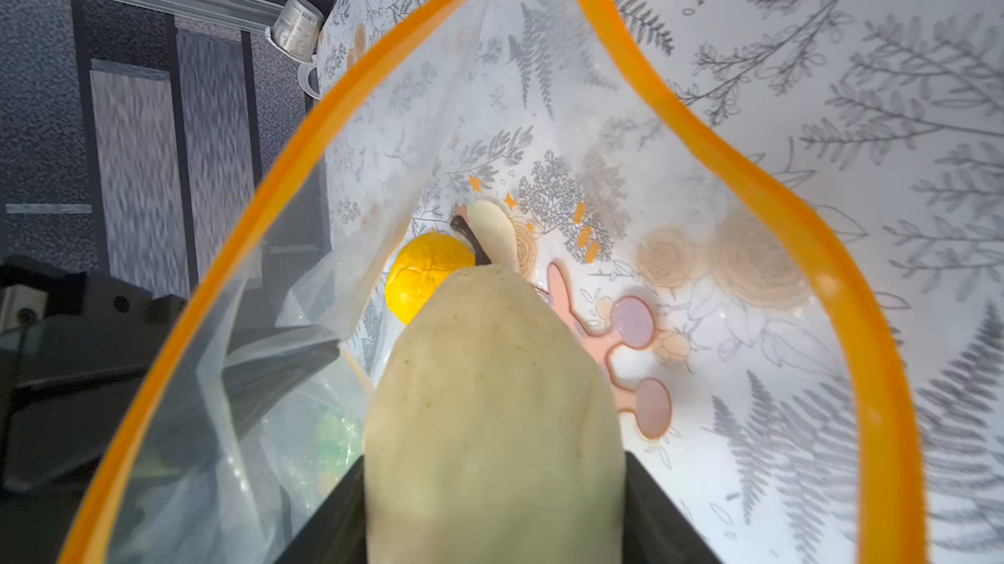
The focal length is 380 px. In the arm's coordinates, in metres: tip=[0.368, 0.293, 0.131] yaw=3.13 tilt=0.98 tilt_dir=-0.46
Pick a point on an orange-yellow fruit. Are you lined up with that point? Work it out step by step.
Orange-yellow fruit: at (424, 274)
Going straight down, the gripper lands at: (711, 367)
Gap right in the image ≈ -0.151 m
Gap up in the image ≈ 0.026 m
Image right, in the arm's axes = (cos(yaw), sin(yaw)) = (cos(3.13), sin(3.13)) = (-1.000, 0.012)
Image up, in the arm's axes = (-sin(yaw), cos(yaw)) = (-0.012, -1.000)
Move = gap right * image right + gap up * image up = -0.151 * (-1.000, 0.012) + 0.026 * (-0.012, -1.000) = (0.151, -0.028) m
Goal = tip + move = (0.368, 0.293) + (0.151, -0.028) = (0.519, 0.265) m
Distance to move = sqrt(0.151^2 + (-0.028)^2) = 0.154 m
Lined up (within 0.02 m)? 0.154 >= 0.02, so no
